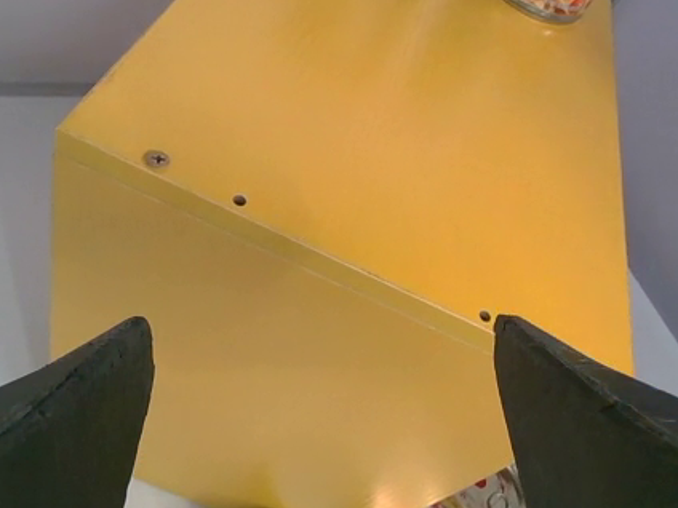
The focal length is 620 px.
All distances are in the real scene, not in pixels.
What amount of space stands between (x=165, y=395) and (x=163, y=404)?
14mm

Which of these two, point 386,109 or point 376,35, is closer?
point 386,109

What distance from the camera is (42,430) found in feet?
0.300

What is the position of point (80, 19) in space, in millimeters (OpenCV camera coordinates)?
(-267, -242, 637)

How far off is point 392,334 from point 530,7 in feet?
0.836

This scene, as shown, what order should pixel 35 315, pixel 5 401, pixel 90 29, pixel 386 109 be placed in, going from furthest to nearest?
pixel 90 29
pixel 35 315
pixel 386 109
pixel 5 401

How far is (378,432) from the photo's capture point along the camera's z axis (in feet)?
1.042

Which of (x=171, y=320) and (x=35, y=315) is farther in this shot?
(x=35, y=315)

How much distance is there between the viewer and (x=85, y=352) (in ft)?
0.385

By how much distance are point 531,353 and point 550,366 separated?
0.45 inches

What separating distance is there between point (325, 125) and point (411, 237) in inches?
2.43

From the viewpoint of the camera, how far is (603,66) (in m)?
0.397

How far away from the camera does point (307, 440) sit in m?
0.346

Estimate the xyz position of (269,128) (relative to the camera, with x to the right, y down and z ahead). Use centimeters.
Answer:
(-2.8, -5.1, 25.1)

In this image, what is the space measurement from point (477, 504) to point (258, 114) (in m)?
0.422

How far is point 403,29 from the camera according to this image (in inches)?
13.07

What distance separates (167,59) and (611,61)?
293 millimetres

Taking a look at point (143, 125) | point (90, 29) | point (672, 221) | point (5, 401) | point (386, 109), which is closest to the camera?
point (5, 401)

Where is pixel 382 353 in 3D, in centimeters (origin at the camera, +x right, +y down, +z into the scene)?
(1.9, 4.2, 26.4)

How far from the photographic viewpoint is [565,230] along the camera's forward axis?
0.285 metres

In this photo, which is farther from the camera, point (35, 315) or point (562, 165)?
point (35, 315)

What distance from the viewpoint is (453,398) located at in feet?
0.907

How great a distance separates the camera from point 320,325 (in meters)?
0.259
